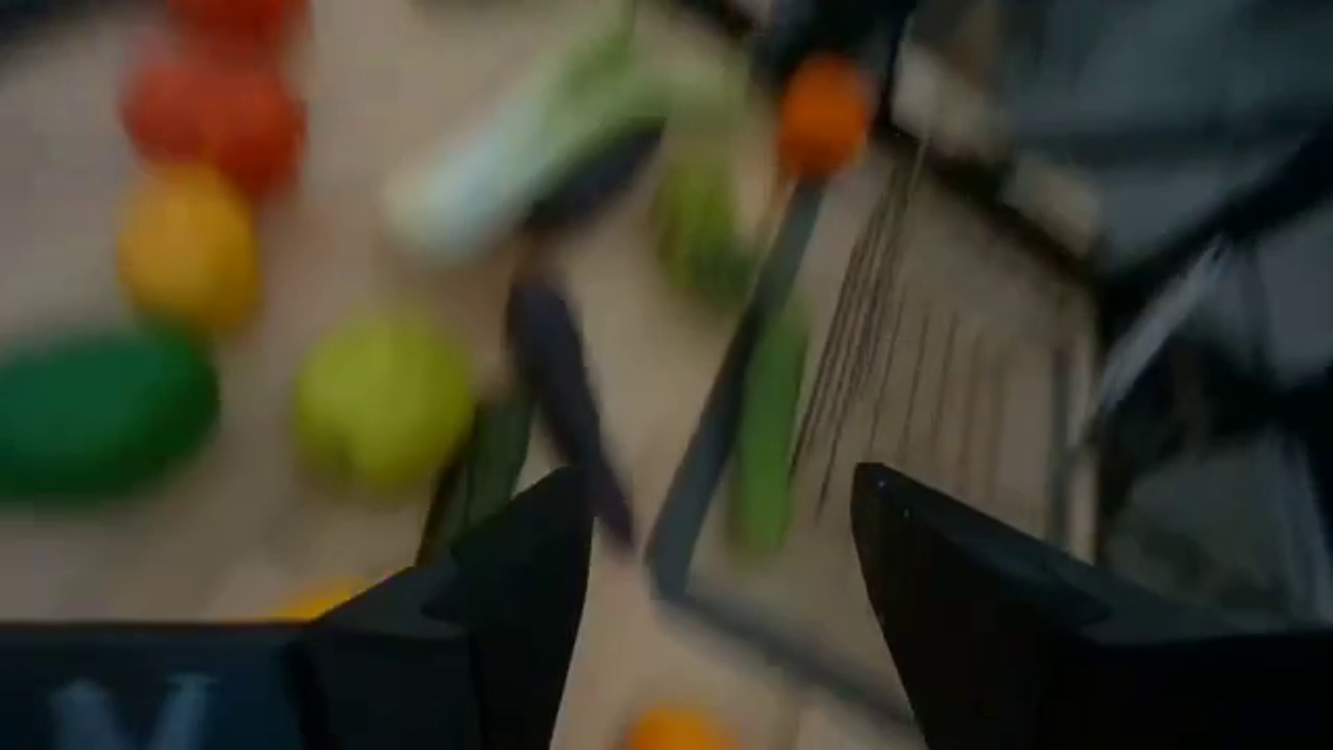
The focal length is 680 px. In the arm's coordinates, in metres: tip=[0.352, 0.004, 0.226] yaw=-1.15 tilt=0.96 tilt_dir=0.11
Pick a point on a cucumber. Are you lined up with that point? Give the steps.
Cucumber: at (771, 398)
Spot straight below the gripper: (478, 682)
Offset right in the image ≈ 0.140 m
Offset up in the image ≈ 0.156 m
Image right, in the arm's axes = (cos(yaw), sin(yaw)) = (cos(-1.15), sin(-1.15)) = (0.408, -0.913)
Image up, in the arm's axes = (-sin(yaw), cos(yaw)) = (0.913, 0.408)
Move = offset right × image right + offset up × image up = 0.140 × (0.408, -0.913) + 0.156 × (0.913, 0.408) = (0.200, -0.064) m
Goal = tip + move = (0.352, 0.004) + (0.200, -0.064) = (0.552, -0.060) m
Length of the move = √(0.200² + (-0.064)²) = 0.210 m
Lined up (within 0.02 m)? 0.210 ≥ 0.02, so no
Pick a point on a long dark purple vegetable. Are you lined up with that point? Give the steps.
Long dark purple vegetable: at (544, 336)
Spot straight below the gripper: (478, 682)
Offset right in the image ≈ 0.006 m
Offset up in the image ≈ 0.167 m
Image right, in the arm's axes = (cos(yaw), sin(yaw)) = (cos(-1.15), sin(-1.15)) = (0.408, -0.913)
Image up, in the arm's axes = (-sin(yaw), cos(yaw)) = (0.913, 0.408)
Move = offset right × image right + offset up × image up = 0.006 × (0.408, -0.913) + 0.167 × (0.913, 0.408) = (0.155, 0.063) m
Goal = tip + move = (0.352, 0.004) + (0.155, 0.063) = (0.507, 0.067) m
Length of the move = √(0.155² + 0.063²) = 0.167 m
Lined up (within 0.02 m)? 0.167 ≥ 0.02, so no
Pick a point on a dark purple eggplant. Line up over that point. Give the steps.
Dark purple eggplant: at (598, 178)
Spot straight below the gripper: (478, 682)
Offset right in the image ≈ 0.025 m
Offset up in the image ≈ 0.287 m
Image right, in the arm's axes = (cos(yaw), sin(yaw)) = (cos(-1.15), sin(-1.15)) = (0.408, -0.913)
Image up, in the arm's axes = (-sin(yaw), cos(yaw)) = (0.913, 0.408)
Move = offset right × image right + offset up × image up = 0.025 × (0.408, -0.913) + 0.287 × (0.913, 0.408) = (0.272, 0.094) m
Goal = tip + move = (0.352, 0.004) + (0.272, 0.094) = (0.624, 0.098) m
Length of the move = √(0.272² + 0.094²) = 0.288 m
Lined up before the move (within 0.02 m)? 0.288 ≥ 0.02, so no
